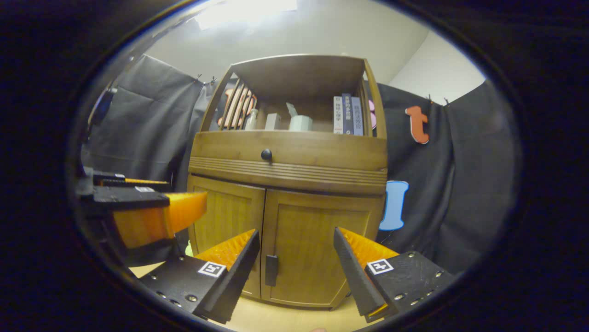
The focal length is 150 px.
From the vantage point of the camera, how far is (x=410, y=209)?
20.23 inches

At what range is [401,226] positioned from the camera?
1.665ft

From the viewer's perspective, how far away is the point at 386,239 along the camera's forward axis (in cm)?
51.6

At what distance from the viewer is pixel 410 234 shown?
1.582 feet

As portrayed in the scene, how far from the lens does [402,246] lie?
479 mm

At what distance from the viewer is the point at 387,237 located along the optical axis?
0.518 meters

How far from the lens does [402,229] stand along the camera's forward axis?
1.654 feet

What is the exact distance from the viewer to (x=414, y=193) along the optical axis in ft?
1.716
